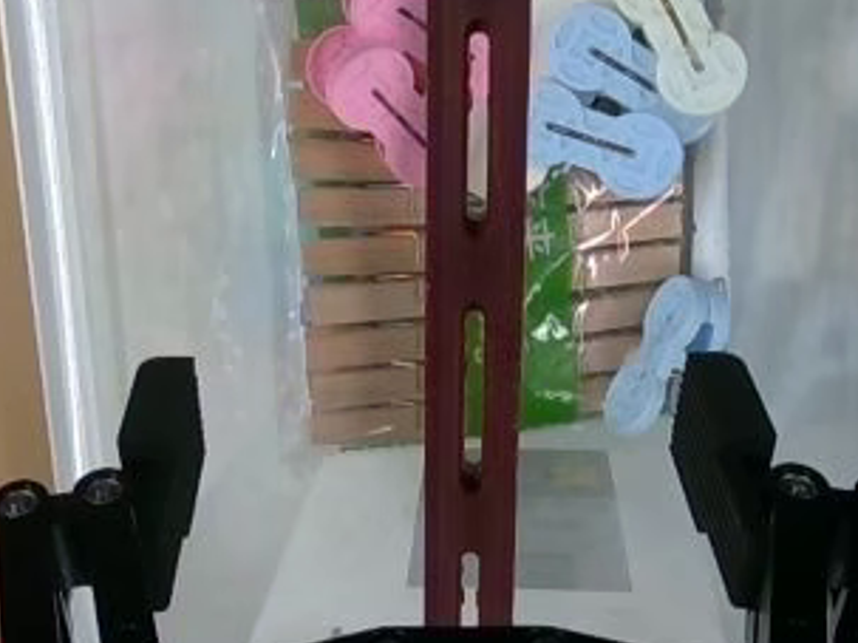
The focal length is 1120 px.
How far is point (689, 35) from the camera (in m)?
0.309
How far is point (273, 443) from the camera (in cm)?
37.1
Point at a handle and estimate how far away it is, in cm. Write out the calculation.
Position in the image: (468, 21)
Opposite edges: (425, 110), (527, 110)
Size in the image = 527 - 425 = 102 px
True size: about 1.7 cm
Depth = focal length * true size / size in the image = 1120 * 1.7 / 102 = 18.7 cm
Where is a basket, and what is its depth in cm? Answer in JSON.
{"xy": [15, 21], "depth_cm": 22.6}
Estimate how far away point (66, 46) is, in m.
0.231
